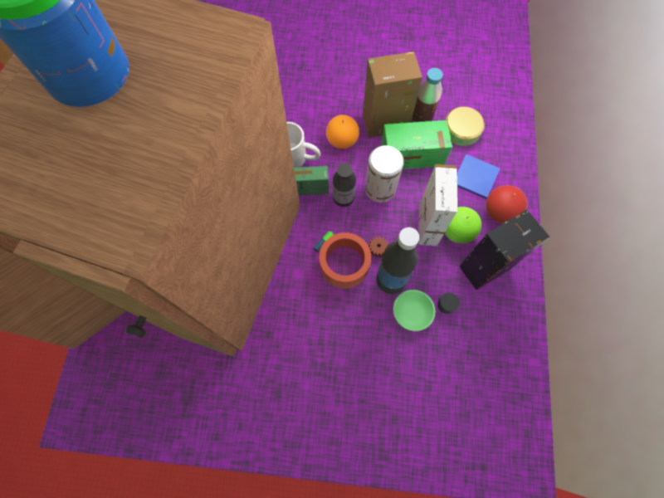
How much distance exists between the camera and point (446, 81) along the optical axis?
1.070 m

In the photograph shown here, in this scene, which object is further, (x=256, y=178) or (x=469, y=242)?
(x=469, y=242)

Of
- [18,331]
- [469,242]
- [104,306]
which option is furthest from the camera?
[469,242]

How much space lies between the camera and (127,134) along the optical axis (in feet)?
1.505

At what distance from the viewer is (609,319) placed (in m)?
1.060

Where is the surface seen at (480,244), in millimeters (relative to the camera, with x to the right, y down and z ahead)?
(257, -8, 783)

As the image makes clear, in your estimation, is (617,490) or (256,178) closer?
(256,178)

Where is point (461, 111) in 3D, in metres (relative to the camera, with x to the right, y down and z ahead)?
(0.286, -0.304, 0.999)

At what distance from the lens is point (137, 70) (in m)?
0.487

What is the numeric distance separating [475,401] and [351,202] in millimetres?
455

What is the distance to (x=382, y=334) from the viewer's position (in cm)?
86.5

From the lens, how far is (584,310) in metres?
1.174

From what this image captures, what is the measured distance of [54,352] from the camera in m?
1.678

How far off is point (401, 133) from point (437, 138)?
0.075 m

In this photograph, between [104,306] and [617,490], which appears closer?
[104,306]

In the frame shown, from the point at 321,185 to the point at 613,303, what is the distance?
734 mm

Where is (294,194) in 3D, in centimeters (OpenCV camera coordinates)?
(-7.3, -10.5, 87.4)

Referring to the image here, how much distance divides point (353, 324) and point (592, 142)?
34.06 inches

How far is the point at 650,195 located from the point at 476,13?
0.603 metres

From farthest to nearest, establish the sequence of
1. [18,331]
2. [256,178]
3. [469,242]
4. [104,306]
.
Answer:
[469,242]
[104,306]
[18,331]
[256,178]

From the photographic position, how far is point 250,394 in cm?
82.7

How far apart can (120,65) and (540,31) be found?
1679 millimetres

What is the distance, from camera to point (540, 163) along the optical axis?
1552 mm
